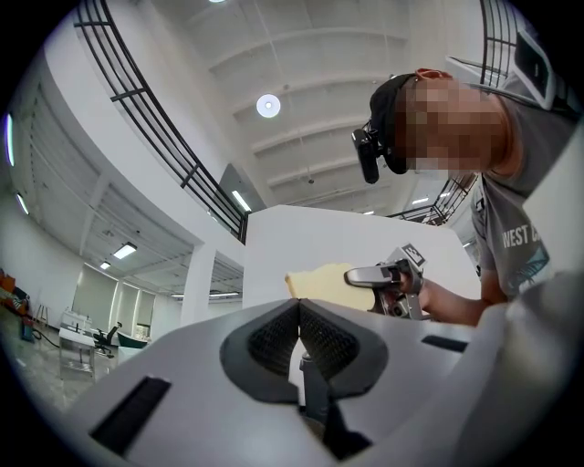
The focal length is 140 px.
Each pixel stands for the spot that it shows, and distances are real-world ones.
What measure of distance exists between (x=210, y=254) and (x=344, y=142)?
17.869 feet

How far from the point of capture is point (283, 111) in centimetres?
339.9

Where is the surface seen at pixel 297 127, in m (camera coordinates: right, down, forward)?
(0.123, -3.456, 3.871)

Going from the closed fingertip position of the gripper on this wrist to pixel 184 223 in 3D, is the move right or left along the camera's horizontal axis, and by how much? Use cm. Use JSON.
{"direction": "left", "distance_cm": 129.2}

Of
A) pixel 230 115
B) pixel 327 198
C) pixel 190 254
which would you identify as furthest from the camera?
pixel 327 198

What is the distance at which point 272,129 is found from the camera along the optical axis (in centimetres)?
382.3

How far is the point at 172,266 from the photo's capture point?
7.868ft

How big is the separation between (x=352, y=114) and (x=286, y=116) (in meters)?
2.211

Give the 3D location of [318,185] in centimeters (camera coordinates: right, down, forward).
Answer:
(113.4, -207.6, 585.9)

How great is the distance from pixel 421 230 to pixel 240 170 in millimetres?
4368

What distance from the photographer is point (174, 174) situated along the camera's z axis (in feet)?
4.871

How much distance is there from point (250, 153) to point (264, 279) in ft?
13.300

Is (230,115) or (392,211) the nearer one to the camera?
(230,115)

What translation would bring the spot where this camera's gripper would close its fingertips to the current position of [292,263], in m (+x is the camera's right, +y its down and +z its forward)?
(-0.021, 0.464, 2.168)

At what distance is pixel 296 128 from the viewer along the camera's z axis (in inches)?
153.18

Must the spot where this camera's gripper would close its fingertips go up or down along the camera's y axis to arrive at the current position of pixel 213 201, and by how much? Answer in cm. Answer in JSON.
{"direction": "up", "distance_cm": 61.4}

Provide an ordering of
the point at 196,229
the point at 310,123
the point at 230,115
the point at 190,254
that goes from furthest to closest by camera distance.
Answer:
the point at 310,123, the point at 230,115, the point at 190,254, the point at 196,229

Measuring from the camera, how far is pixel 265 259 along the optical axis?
96.23 inches

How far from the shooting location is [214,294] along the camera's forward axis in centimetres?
424.7

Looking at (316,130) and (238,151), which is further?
(316,130)

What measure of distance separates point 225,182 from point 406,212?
627.1 centimetres

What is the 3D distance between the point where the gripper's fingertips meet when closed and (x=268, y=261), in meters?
2.384

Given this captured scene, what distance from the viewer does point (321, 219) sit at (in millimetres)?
2596

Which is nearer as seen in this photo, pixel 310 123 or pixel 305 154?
pixel 310 123

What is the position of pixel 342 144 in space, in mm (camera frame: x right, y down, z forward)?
(1840, -3284, 4467)

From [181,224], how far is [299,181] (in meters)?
5.002

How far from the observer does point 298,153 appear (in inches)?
183.34
